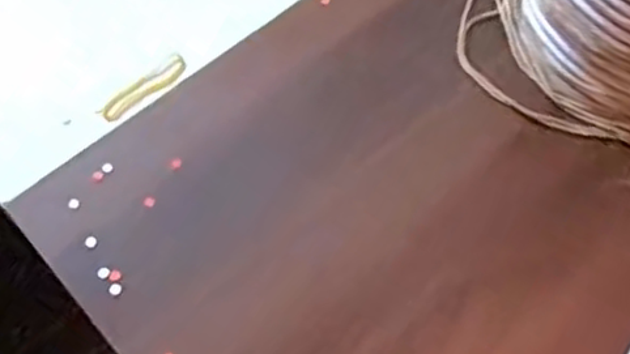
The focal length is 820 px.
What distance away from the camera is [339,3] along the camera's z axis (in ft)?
1.546

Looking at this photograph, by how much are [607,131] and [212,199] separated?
20.5 cm

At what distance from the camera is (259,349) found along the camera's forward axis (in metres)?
0.378

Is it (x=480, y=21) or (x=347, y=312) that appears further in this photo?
(x=480, y=21)

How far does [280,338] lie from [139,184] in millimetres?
103

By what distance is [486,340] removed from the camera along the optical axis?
387 mm

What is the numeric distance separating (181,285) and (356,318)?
0.083 m

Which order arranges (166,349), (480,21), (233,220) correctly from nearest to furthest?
(166,349), (233,220), (480,21)

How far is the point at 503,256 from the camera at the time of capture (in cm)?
40.8

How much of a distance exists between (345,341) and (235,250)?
0.068 metres

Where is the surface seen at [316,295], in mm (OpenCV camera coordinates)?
(0, 56, 399)

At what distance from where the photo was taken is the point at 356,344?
0.386 metres

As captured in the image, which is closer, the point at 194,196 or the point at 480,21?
the point at 194,196

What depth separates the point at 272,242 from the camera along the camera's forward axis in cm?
40.9

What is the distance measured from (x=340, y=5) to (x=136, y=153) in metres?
0.148

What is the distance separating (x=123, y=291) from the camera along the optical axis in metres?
0.384

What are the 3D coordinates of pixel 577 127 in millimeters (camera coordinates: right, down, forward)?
(135, -26, 432)

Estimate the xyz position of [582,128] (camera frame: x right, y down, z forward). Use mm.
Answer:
(138, -26, 432)

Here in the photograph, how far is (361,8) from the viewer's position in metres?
0.470

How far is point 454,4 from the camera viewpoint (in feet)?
1.554

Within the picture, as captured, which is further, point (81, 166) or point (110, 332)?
point (81, 166)

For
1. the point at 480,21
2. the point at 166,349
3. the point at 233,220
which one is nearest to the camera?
the point at 166,349

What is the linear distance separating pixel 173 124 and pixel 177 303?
94mm
